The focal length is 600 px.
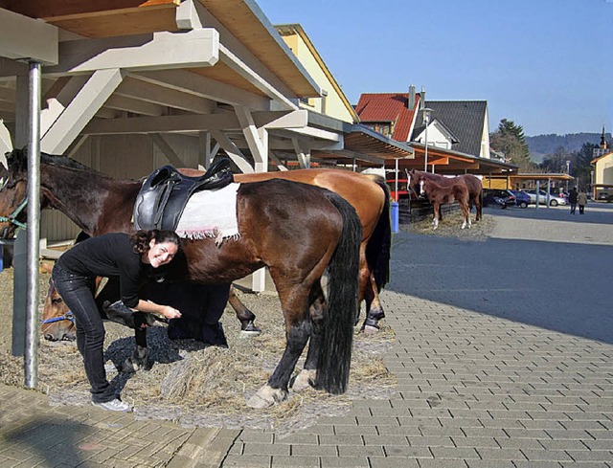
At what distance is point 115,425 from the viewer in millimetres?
3840

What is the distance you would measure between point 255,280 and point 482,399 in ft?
14.7

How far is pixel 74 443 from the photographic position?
11.6 ft

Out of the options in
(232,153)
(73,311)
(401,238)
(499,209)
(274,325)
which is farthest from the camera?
(499,209)

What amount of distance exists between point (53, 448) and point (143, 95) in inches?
188

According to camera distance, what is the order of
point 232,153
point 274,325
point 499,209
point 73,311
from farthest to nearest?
point 499,209 → point 232,153 → point 274,325 → point 73,311

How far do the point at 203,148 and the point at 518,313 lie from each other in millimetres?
5388

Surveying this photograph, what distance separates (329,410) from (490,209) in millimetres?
37413

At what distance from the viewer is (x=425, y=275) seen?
11.2 metres

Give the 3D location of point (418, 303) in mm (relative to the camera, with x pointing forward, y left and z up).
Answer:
(8477, -1589, -995)

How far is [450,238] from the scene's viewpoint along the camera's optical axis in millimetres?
18516

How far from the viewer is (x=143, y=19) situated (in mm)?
4910

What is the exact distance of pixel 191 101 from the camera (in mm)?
8273

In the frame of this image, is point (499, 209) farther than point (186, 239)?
Yes

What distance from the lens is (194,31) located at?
15.7 feet

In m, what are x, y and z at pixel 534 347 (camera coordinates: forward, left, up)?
(6.18, -2.37, -1.18)

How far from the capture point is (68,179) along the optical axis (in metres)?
4.71

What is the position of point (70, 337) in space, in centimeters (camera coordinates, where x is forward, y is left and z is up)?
(517, 205, -90)

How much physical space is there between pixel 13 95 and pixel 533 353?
728cm

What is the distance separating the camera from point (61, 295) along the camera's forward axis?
13.2ft

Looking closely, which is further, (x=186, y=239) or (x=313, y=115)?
(x=313, y=115)

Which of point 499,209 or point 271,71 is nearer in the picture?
point 271,71

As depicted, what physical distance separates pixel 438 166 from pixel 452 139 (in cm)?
2922
